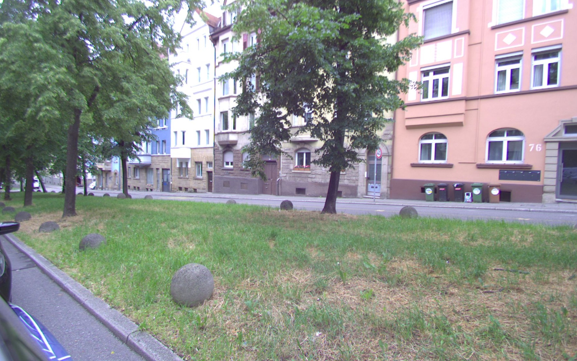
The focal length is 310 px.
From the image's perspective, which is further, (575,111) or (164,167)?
(164,167)

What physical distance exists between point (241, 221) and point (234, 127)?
24.2 metres

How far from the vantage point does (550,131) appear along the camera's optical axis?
1353 centimetres

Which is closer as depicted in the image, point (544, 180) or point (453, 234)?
point (453, 234)

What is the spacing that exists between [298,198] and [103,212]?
12703mm

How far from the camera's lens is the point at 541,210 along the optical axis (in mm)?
11871

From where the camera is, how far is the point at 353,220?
8.07m

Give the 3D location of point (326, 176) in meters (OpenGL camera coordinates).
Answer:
(2.63, 0.26, -21.23)

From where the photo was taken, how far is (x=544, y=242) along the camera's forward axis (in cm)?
467

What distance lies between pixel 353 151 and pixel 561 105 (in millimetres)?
11619

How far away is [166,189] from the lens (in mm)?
36692

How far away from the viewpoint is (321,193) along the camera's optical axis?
2146 centimetres

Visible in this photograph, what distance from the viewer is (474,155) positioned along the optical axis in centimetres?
1544

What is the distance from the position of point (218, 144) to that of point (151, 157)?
15.1 metres

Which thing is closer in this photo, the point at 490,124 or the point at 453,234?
the point at 453,234

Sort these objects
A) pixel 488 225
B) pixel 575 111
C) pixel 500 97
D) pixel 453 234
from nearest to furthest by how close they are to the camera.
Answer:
pixel 453 234 < pixel 488 225 < pixel 575 111 < pixel 500 97

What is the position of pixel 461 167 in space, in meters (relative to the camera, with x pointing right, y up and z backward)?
(8.82, 0.65, -15.82)

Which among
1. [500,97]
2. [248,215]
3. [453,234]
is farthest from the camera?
[500,97]

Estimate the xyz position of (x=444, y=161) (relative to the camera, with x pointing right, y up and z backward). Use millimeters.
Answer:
(8317, 1001, -16547)

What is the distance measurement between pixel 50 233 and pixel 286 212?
260 inches

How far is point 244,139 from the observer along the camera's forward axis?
26.9 metres

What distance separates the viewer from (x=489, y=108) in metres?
15.0

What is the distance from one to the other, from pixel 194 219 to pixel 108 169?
47363mm
